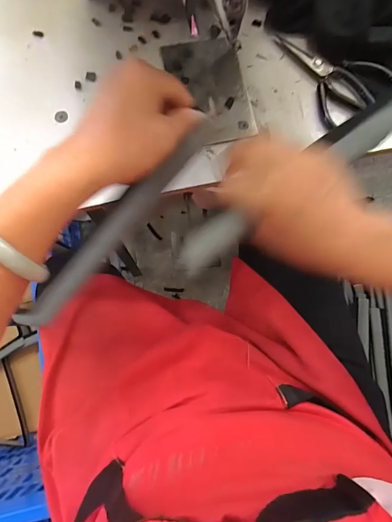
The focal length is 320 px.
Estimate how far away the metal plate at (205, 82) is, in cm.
38.2
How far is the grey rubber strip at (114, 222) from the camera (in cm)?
33.3
